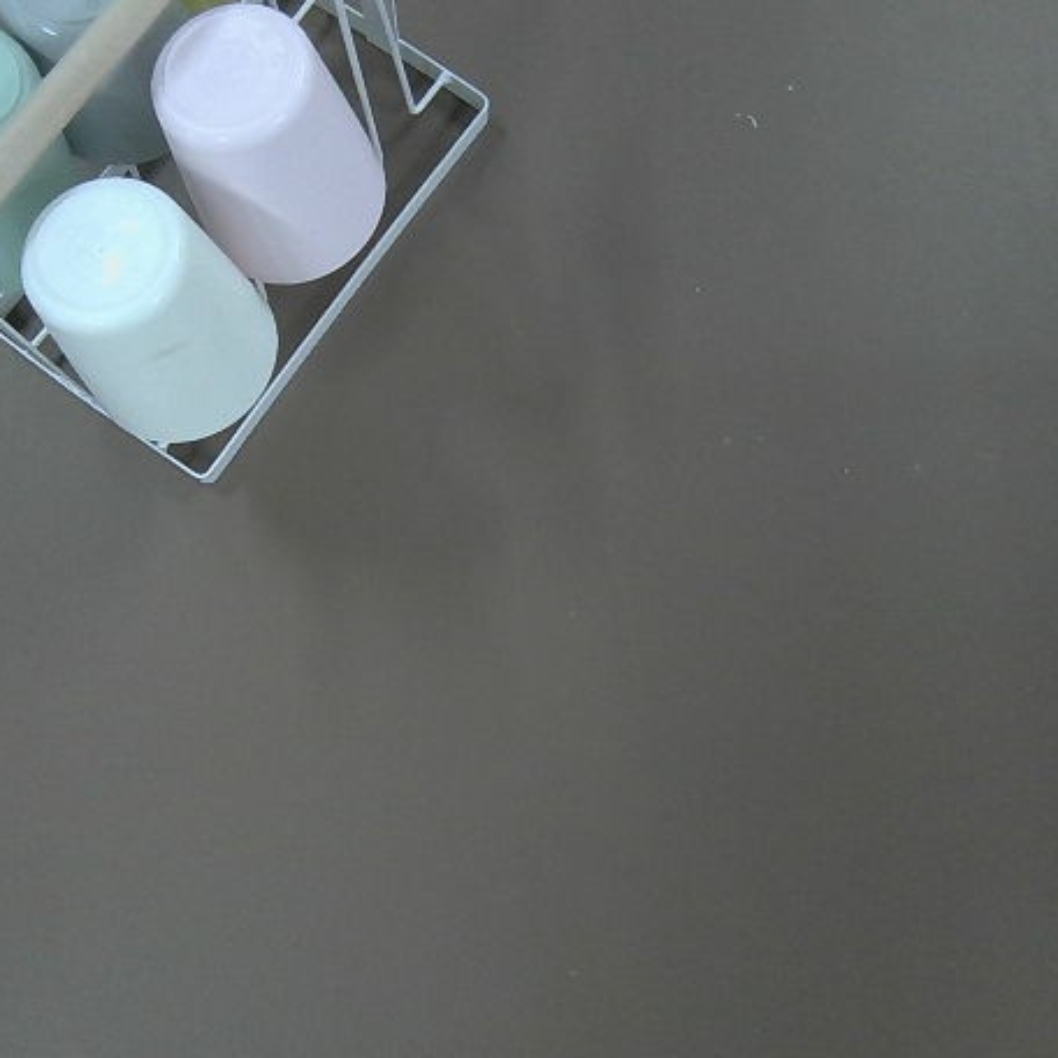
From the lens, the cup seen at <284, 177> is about 37.4 centimeters away.
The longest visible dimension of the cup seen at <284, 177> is 9.9 centimeters.
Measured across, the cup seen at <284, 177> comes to 6.3 centimeters.
